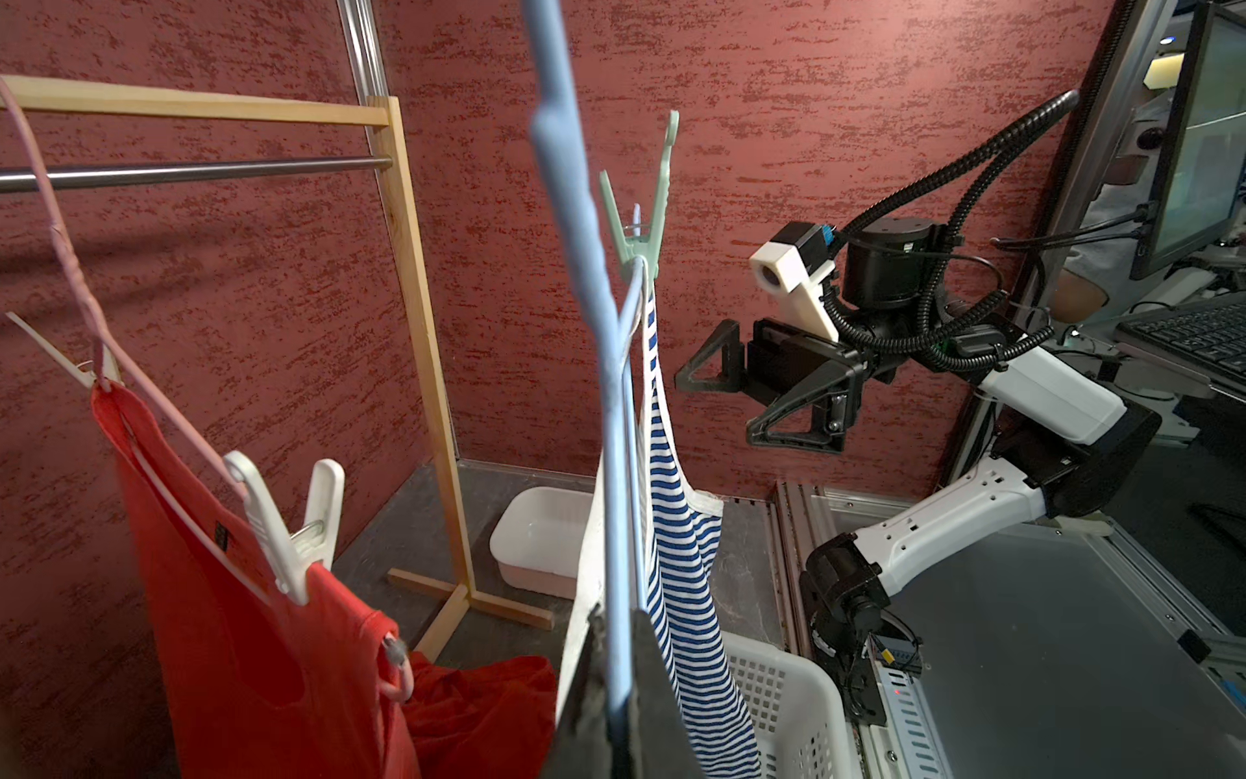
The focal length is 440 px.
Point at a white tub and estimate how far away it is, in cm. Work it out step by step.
Position in the image: (538, 533)
Edges: (528, 589), (547, 487)
Span in the image = sqrt((547 - 528)^2 + (589 - 487)^2) = 104 px
True span ≈ 16.8 cm
Distance = focal length * true span / span in the image = 440 * 16.8 / 104 = 71.1 cm
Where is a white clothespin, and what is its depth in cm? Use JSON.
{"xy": [292, 553], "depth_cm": 16.6}
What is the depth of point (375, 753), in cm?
19.6
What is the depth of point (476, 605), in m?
0.64
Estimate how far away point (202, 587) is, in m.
0.34
